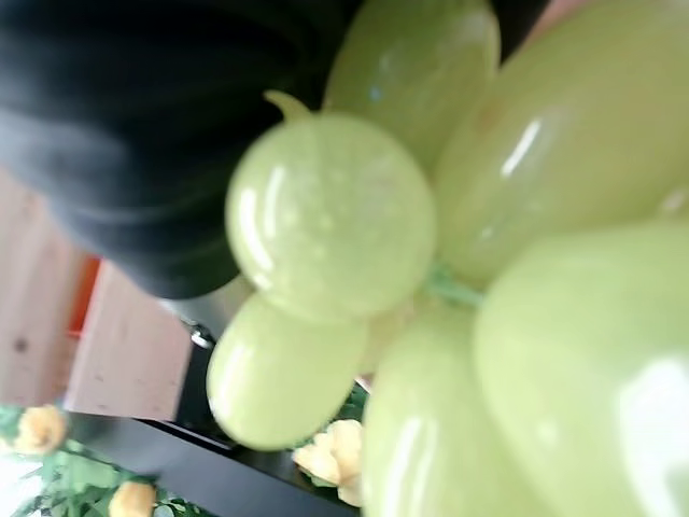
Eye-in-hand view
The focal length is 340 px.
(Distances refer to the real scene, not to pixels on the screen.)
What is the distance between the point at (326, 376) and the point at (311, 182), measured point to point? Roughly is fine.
4 cm.
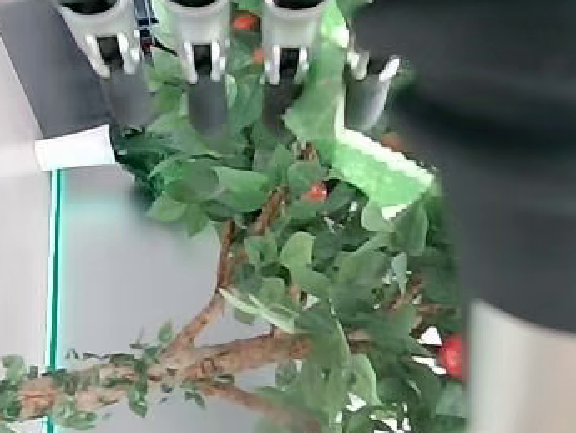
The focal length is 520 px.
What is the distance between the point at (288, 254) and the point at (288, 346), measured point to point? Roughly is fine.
10 cm.
